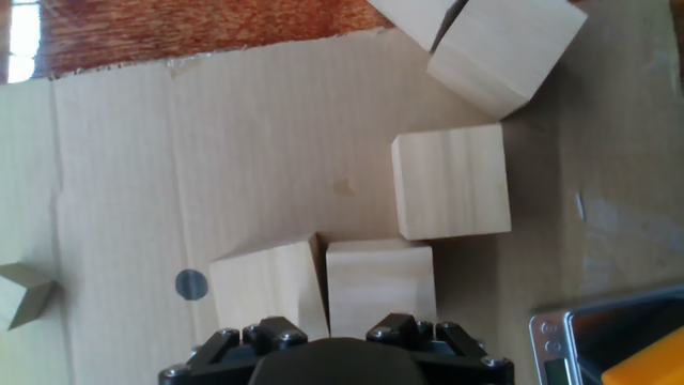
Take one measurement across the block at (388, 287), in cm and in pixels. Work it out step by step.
Physical span: about 6.0 cm
Opposite edges: (328, 291), (433, 285)
Apparent span = sqrt((433 - 328)^2 + (291 - 285)^2) = 105 px
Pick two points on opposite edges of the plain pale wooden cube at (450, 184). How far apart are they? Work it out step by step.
Physical span: about 5.9 cm
Opposite edges: (445, 131), (455, 235)
Apparent span = sqrt((455 - 445)^2 + (235 - 131)^2) = 104 px
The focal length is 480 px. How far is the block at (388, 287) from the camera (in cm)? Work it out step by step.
Depth = focal length * physical span / apparent span = 480 * 6.0 / 105 = 27.4 cm
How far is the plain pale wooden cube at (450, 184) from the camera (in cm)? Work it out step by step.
Depth = focal length * physical span / apparent span = 480 * 5.9 / 104 = 27.2 cm
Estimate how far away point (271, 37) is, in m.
0.34
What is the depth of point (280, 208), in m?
0.33
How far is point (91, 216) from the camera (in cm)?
33.5
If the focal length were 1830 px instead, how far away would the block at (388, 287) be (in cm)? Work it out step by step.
Depth = focal length * physical span / apparent span = 1830 * 6.0 / 105 = 104.6 cm
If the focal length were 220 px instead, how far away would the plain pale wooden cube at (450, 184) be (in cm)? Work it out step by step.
Depth = focal length * physical span / apparent span = 220 * 5.9 / 104 = 12.5 cm
